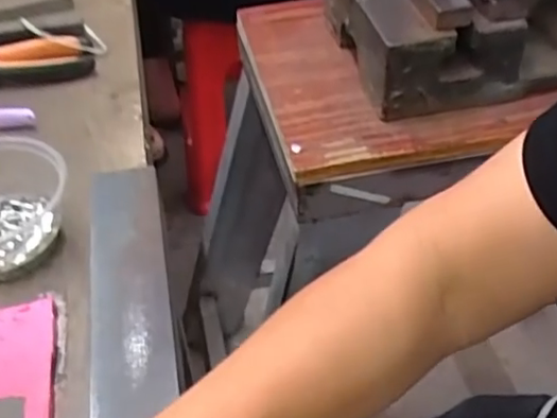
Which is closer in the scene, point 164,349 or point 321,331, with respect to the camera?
point 321,331

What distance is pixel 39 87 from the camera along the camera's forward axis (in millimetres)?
598

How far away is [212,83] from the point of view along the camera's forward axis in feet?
4.526

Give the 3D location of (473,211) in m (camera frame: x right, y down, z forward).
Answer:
(0.099, 0.001, 0.339)

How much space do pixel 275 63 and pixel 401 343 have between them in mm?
415

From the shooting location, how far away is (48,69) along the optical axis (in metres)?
0.609

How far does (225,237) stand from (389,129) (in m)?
0.469

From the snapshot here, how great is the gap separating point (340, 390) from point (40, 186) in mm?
284

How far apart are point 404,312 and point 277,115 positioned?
32.5 centimetres

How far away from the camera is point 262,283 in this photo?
115.4cm

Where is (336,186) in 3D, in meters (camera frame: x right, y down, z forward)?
(0.051, -0.020, 0.588)

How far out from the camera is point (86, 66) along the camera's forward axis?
2.032 ft

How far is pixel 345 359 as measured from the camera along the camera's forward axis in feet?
1.048

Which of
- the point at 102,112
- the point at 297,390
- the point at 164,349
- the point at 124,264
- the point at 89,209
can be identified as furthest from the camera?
the point at 102,112

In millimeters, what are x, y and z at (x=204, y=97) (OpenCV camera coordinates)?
(-159, -240, 1422)

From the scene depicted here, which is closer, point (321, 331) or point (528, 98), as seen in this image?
point (321, 331)

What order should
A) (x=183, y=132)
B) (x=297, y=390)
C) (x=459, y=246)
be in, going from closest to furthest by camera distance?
(x=297, y=390) → (x=459, y=246) → (x=183, y=132)

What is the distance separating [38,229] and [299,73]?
32.1cm

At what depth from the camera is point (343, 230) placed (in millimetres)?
633

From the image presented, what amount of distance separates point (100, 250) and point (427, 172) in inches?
11.76

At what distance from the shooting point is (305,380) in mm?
307

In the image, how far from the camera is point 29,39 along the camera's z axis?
0.618 meters
